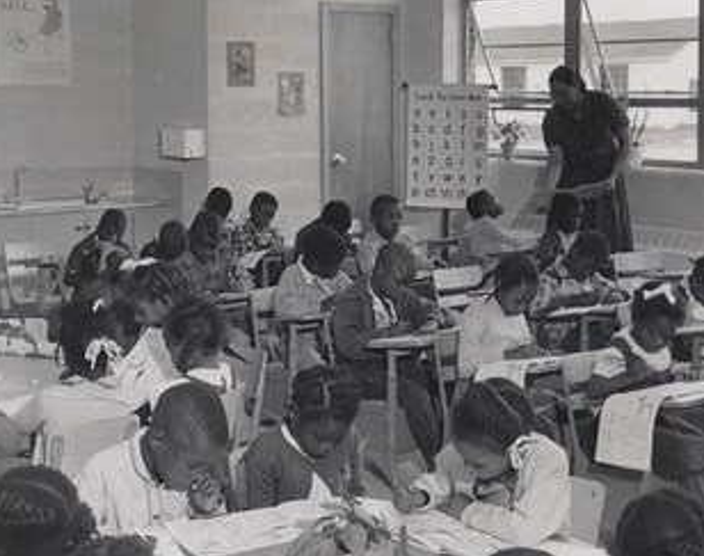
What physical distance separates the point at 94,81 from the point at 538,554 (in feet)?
32.2

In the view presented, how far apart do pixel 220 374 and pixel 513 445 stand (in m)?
1.30

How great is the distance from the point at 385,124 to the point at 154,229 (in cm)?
250

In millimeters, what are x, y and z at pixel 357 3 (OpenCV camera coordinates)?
(52, -2525, 11360)

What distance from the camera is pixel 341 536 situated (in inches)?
109

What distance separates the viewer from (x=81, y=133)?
1110 cm

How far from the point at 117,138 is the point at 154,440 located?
858 centimetres

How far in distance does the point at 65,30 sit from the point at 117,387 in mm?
7194

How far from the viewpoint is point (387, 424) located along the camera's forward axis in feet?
19.0

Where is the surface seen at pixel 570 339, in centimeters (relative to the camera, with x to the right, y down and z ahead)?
(114, 32, 657)

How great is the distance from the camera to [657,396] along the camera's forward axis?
430cm

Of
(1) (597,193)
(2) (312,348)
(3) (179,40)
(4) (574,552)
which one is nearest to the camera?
(4) (574,552)

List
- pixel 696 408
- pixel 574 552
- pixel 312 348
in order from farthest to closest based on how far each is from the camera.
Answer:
pixel 312 348 > pixel 696 408 > pixel 574 552

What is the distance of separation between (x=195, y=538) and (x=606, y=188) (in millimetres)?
6489

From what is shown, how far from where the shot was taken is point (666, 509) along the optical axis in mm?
2106

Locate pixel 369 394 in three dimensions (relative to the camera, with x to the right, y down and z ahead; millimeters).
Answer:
(79, 545, 5881)

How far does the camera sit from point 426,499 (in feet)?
10.8

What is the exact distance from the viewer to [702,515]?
212 centimetres

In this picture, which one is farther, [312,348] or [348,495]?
[312,348]

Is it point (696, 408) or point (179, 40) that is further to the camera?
point (179, 40)

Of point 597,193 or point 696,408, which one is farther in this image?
point 597,193

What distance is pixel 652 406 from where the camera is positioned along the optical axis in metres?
4.16

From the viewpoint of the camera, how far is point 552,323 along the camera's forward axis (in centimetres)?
642
